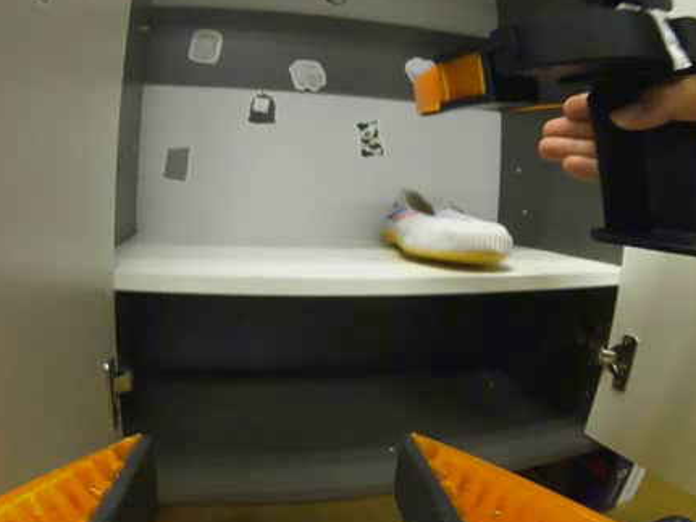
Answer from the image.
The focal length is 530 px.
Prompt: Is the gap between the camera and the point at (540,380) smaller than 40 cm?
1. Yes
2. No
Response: 2

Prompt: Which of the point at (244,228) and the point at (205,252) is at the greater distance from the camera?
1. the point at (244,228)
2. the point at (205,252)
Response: 1

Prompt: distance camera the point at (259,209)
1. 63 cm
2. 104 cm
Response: 1

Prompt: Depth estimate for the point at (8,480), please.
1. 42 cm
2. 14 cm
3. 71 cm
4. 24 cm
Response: 2

